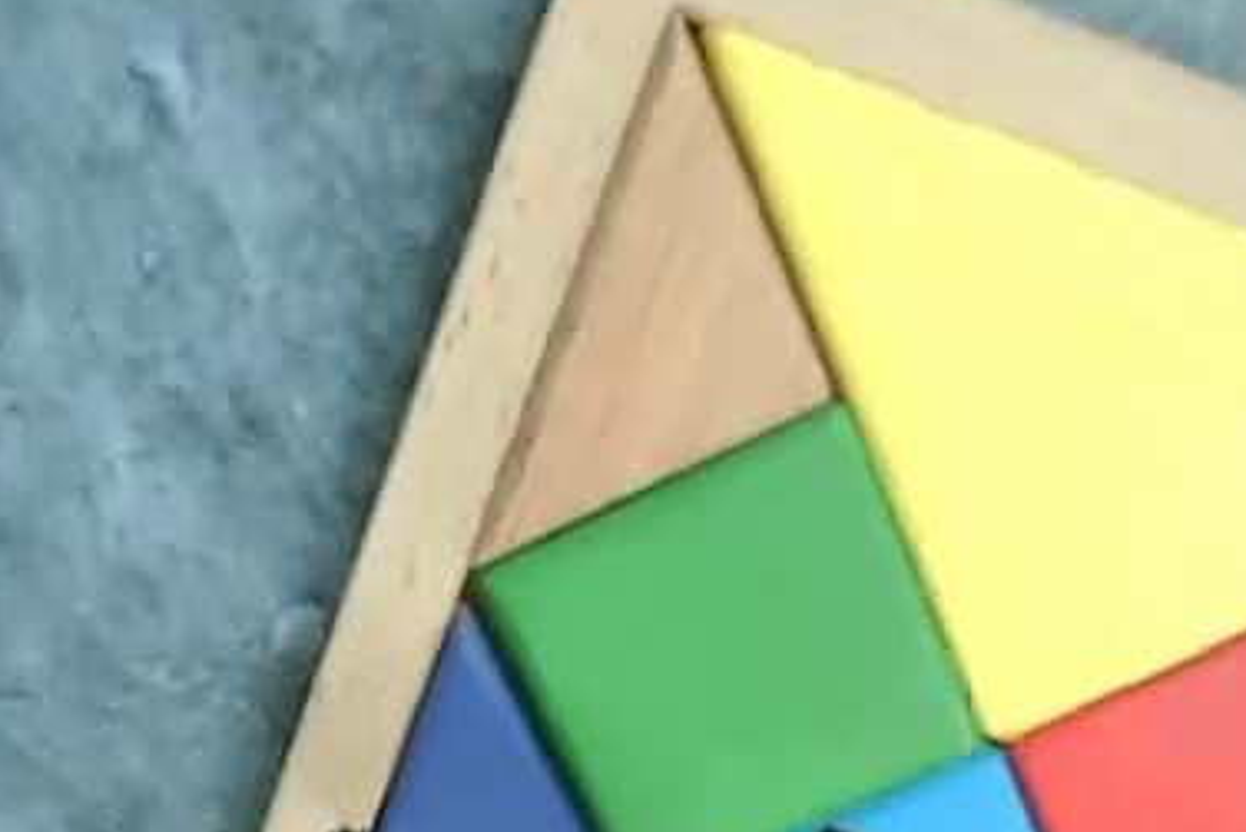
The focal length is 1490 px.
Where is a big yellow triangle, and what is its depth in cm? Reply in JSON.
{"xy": [1138, 336], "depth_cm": 12.6}
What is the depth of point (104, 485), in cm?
13.6
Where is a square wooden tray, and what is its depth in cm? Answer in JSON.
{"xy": [538, 283], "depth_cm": 12.3}
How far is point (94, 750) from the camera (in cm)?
14.3
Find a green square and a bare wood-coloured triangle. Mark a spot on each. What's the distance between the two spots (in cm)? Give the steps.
Green square: at (724, 648), depth ≈ 13.1 cm
Bare wood-coloured triangle: at (674, 299), depth ≈ 12.4 cm
Gap in the image plane ≈ 3.0 cm
Depth gap = 13.1 - 12.4 = 0.7 cm
Straight-line distance = √(gap in the image plane² + depth gap²) = √(3.0² + 0.7²) = 3.1 cm
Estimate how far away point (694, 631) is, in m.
0.130
